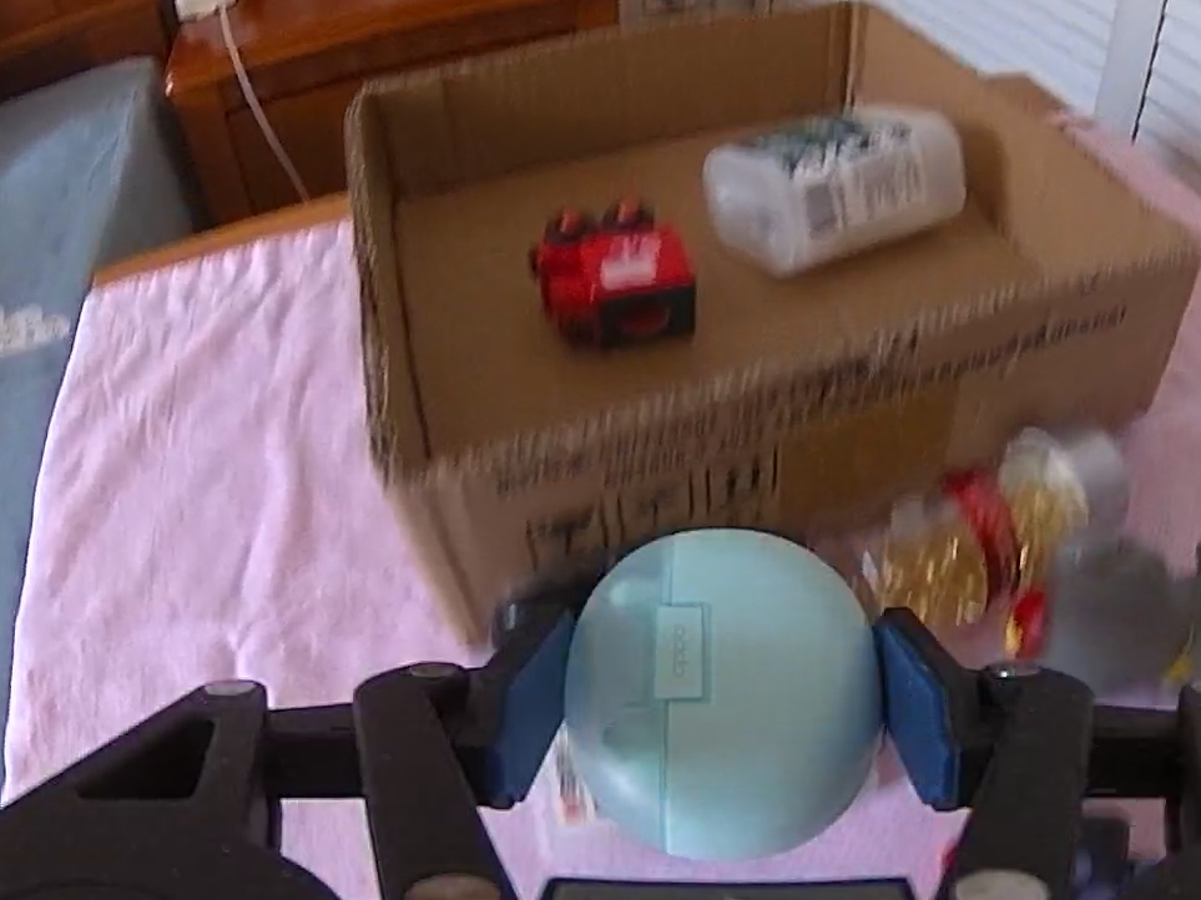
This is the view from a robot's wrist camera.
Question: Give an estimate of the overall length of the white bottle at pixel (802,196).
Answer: 10.0 centimetres

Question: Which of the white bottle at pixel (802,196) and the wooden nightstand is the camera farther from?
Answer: The wooden nightstand

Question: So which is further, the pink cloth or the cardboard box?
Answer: The pink cloth

